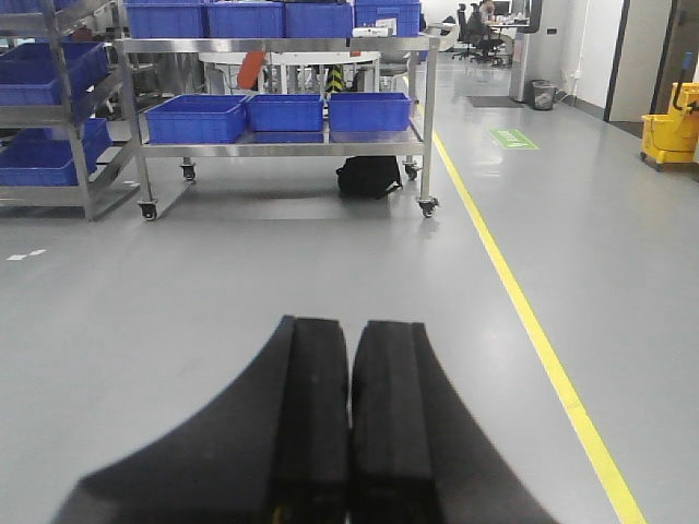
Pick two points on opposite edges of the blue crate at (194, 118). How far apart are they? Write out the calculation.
True size ~ 50.6 cm
Opposite edges: (148, 119), (246, 118)
Apparent size = sqrt((246 - 148)**2 + (119 - 118)**2) = 98 px
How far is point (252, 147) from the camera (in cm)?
254.7
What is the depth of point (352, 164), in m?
2.94
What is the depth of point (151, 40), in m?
2.35
